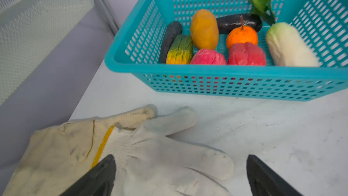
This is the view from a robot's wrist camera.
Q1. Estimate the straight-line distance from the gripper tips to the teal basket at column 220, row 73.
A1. 9.5 cm

